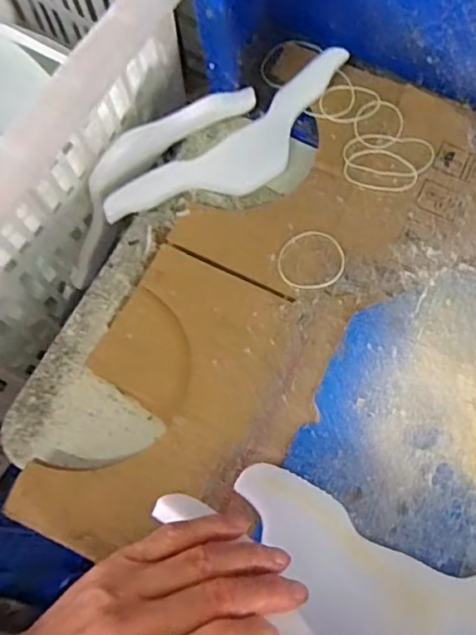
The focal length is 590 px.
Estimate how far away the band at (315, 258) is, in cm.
50.4
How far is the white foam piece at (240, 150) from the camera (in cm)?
53.2
